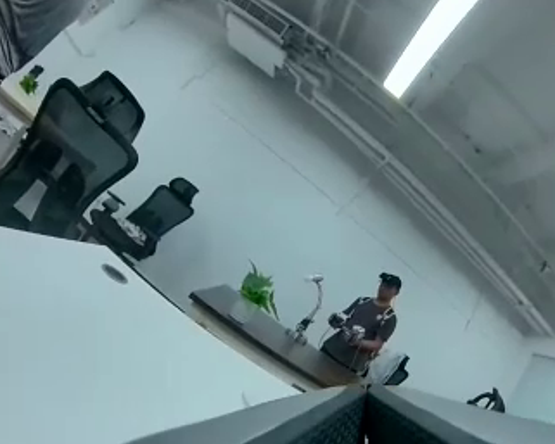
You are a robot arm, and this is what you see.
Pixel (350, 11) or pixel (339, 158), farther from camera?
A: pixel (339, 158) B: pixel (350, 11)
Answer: A
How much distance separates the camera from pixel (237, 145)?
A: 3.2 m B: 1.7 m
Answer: A
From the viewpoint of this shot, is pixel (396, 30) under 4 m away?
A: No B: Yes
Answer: B
